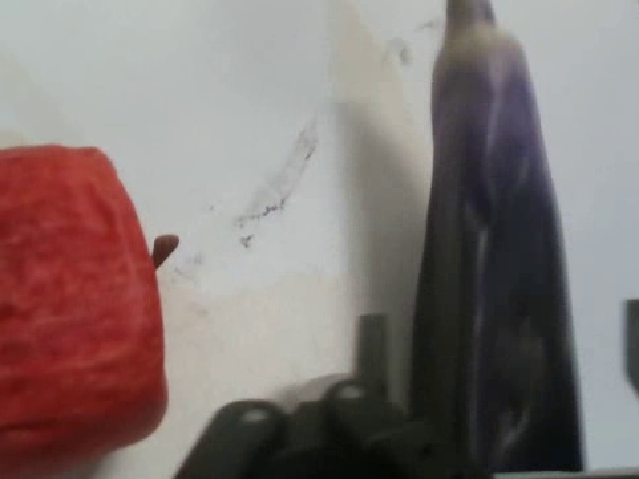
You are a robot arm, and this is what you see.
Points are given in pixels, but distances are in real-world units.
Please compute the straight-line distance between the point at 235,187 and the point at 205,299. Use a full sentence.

The Euclidean distance from the point at 235,187 to the point at 205,299 measures 0.04 m.

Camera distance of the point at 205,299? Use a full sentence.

The distance from the camera to the point at 205,299 is 0.22 m.

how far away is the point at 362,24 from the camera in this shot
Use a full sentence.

Along the camera's viewing axis, the point at 362,24 is 0.27 m out.

